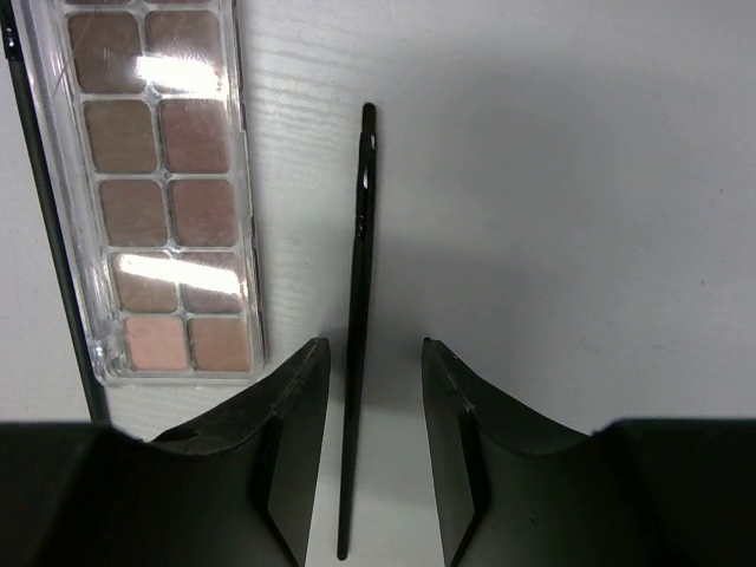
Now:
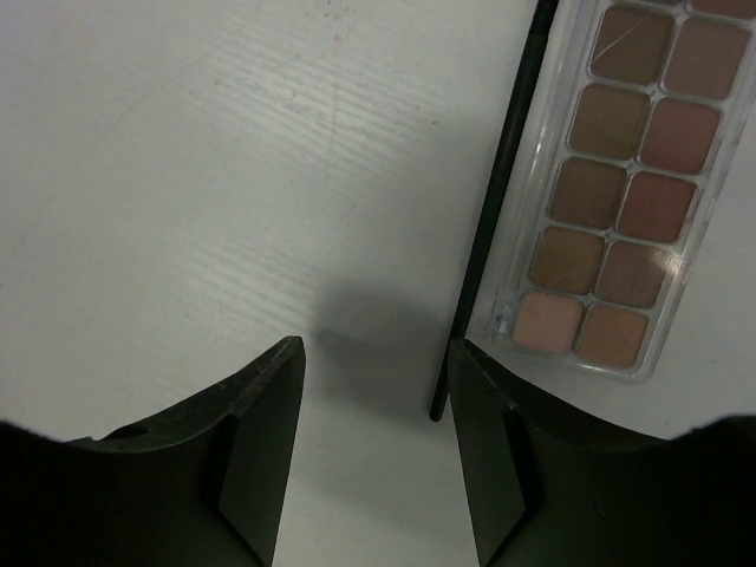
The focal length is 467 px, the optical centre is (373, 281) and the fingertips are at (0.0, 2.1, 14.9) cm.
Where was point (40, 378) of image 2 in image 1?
out of view
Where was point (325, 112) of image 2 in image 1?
out of view
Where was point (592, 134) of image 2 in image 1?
[111, 152]
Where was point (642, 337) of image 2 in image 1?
[243, 339]
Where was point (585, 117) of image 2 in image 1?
[97, 137]
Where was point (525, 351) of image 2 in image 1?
[150, 374]
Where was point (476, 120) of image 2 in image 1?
out of view
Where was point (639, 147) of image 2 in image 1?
[162, 156]
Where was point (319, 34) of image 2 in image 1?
out of view
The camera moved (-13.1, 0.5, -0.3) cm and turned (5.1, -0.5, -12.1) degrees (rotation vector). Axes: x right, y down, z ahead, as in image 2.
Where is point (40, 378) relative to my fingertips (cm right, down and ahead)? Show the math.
In image 1: out of view, so can't triangulate
Depth by eye: about 17.9 cm
Right of the camera: about -13.0 cm
Down from the camera: about 3.8 cm
From the fingertips = (right, down, depth) - fingertips = (-13.0, 3.8, 17.9) - (0.0, 2.1, 14.9) = (-13.0, 1.7, 3.0) cm
Would the fingertips close on that exact spot? no
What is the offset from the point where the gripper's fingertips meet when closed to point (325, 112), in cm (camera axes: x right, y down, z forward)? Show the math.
In image 1: out of view, so can't triangulate
Depth by eye: about 14.7 cm
Right of the camera = (x - centre x) * depth / focal length = (325 - 373) * 14.7 / 467 = -1.5 cm
Down from the camera = (y - centre y) * depth / focal length = (112 - 281) * 14.7 / 467 = -5.3 cm
From the fingertips = (right, down, depth) - fingertips = (-1.5, -5.3, 14.7) - (0.0, 2.1, 14.9) = (-1.5, -7.4, -0.2) cm
Would the fingertips close on that exact spot? no
